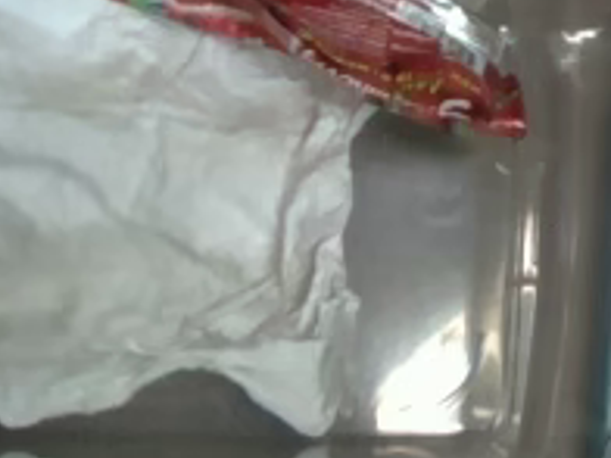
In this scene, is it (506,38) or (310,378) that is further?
(506,38)

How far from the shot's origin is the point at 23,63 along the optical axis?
11.86 inches

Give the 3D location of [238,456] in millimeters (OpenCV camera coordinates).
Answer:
(-19, 68, 313)

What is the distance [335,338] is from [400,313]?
0.119ft

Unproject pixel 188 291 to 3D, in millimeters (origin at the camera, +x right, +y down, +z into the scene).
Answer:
(-31, 18, 299)

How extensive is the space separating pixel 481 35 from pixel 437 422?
127mm

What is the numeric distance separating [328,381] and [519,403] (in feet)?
0.22

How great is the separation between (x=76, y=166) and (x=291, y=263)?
62mm

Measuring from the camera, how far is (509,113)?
0.962ft

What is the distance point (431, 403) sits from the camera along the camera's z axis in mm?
328

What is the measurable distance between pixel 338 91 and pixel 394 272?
0.06 metres

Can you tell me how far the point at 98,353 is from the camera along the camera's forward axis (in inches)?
11.84

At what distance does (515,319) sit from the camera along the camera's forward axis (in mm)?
332

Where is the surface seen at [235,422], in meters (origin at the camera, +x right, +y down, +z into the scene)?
(-0.020, 0.059, 0.318)

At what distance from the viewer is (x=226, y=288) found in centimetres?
29.8

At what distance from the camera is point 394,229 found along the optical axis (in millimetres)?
335

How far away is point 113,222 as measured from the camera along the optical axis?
299 mm

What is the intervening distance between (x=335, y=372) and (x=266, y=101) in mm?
81

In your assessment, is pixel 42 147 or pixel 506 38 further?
pixel 506 38

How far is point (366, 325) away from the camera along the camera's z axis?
12.99 inches
